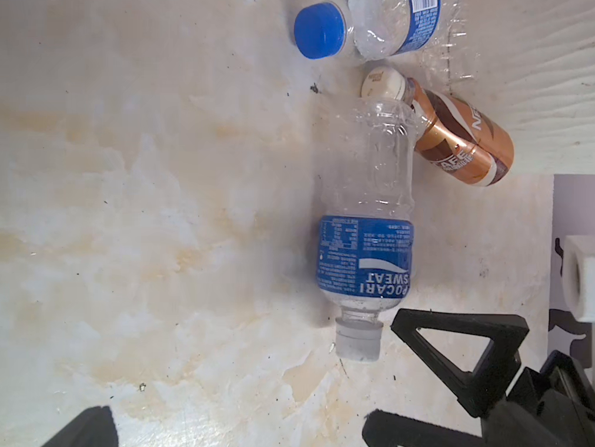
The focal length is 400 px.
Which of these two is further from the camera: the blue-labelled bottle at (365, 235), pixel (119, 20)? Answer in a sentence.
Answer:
The farther one is the blue-labelled bottle at (365, 235).
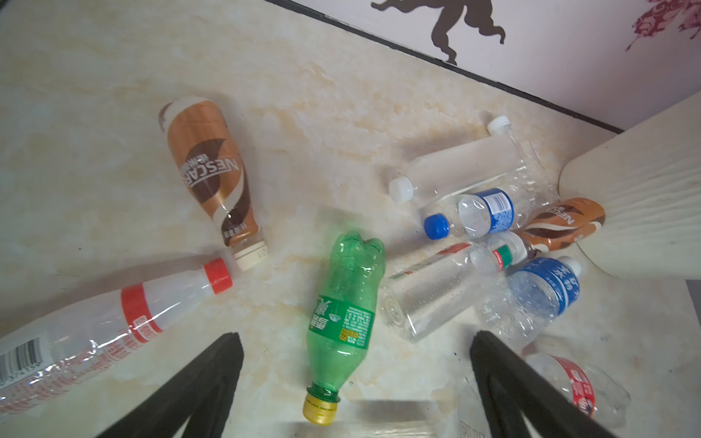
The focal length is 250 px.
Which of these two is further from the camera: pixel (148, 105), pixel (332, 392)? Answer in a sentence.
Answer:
The farther one is pixel (148, 105).
